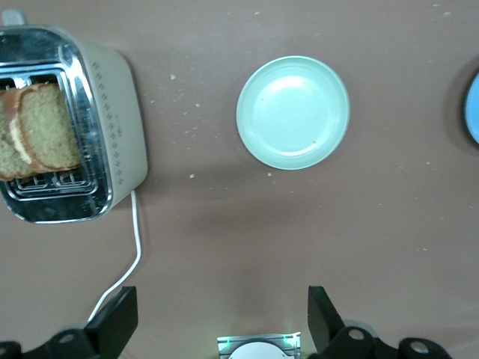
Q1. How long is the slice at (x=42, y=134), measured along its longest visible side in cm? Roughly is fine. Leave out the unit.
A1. 10

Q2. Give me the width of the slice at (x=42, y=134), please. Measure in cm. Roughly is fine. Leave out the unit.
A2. 7

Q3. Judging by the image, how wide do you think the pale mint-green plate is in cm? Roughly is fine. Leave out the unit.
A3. 20

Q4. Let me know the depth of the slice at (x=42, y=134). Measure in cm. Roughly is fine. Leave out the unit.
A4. 34

